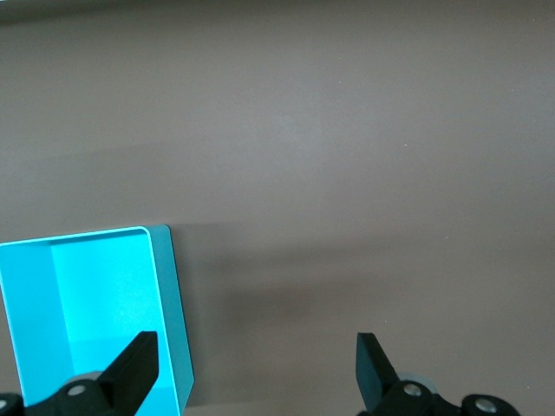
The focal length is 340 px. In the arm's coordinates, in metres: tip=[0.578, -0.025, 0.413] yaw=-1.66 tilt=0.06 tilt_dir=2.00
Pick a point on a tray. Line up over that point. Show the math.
Tray: at (170, 295)
Going straight down, the gripper lands at: (287, 219)
Offset right in the picture ≈ -0.189 m
Offset up in the picture ≈ -0.115 m
Picture right, in the arm's axes = (cos(yaw), sin(yaw)) = (cos(-1.66), sin(-1.66)) = (-0.089, -0.996)
Picture up, in the arm's axes = (-sin(yaw), cos(yaw)) = (0.996, -0.089)
Move = offset right × picture right + offset up × picture up = -0.189 × (-0.089, -0.996) + (-0.115) × (0.996, -0.089) = (-0.098, 0.198) m
Goal = tip + move = (0.578, -0.025) + (-0.098, 0.198) = (0.480, 0.173) m
Distance to move = √((-0.098)² + 0.198²) = 0.221 m
Lined up before moving (within 0.02 m)? 0.221 ≥ 0.02, so no
